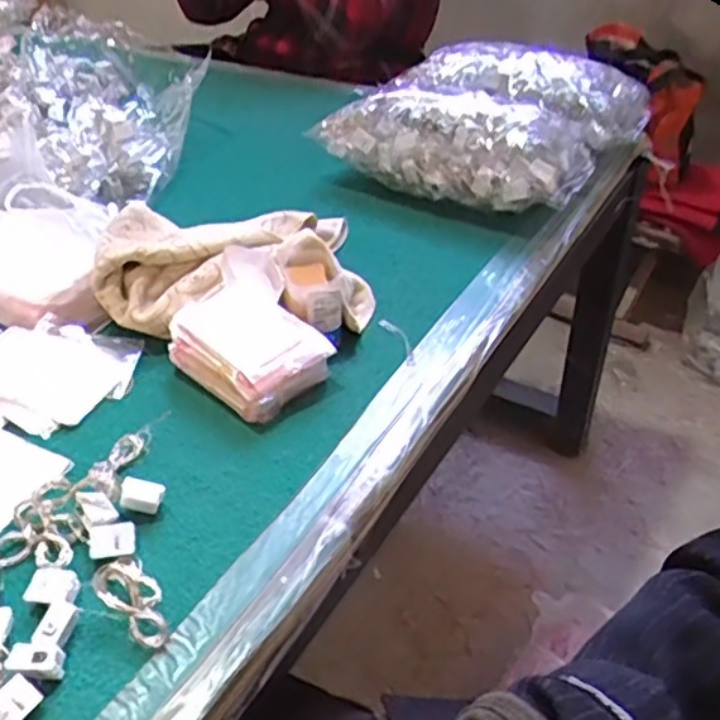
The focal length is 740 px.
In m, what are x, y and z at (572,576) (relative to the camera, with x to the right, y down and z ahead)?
(0.330, 0.336, 1.144)

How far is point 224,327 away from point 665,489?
0.946 metres

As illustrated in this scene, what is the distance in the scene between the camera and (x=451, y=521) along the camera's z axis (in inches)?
48.07

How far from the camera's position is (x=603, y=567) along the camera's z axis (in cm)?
114.9

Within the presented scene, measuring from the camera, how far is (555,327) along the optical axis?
168.5 centimetres

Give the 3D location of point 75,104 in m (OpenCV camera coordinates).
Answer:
(-0.337, -0.302, 0.872)

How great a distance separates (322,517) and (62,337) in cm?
28.6

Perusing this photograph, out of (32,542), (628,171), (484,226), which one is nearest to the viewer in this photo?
(32,542)

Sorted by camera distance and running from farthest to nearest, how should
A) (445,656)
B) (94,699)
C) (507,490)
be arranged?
(507,490)
(445,656)
(94,699)

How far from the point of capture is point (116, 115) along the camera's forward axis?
34.67 inches

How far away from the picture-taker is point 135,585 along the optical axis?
0.444 metres

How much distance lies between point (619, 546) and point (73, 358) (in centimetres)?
90.8

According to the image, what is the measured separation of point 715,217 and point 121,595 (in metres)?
1.278

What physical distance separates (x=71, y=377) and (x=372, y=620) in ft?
2.196

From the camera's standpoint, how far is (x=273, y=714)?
1.854ft

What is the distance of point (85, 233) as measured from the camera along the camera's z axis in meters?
0.654

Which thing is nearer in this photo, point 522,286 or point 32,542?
point 32,542

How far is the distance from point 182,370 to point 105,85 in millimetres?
731

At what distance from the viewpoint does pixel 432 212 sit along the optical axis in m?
0.814

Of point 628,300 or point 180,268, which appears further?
point 628,300

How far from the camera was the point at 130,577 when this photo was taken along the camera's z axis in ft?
1.465

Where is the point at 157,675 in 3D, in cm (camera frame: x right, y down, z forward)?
(-11.3, 17.6, 41.2)

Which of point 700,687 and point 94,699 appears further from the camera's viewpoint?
point 94,699
